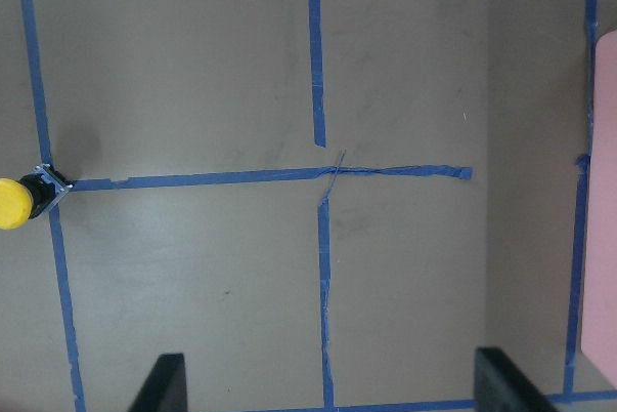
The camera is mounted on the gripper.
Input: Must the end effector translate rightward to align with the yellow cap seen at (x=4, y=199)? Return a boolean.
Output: false
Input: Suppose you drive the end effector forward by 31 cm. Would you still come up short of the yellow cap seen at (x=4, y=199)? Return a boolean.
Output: false
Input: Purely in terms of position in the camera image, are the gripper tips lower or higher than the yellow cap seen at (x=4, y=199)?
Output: lower
